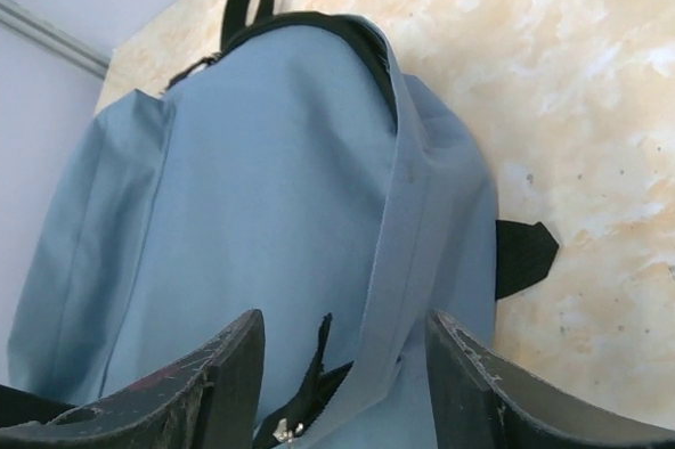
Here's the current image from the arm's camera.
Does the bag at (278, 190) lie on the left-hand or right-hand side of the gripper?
Going by the photo, left.
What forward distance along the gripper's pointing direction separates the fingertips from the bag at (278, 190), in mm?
That'd be 104 mm.
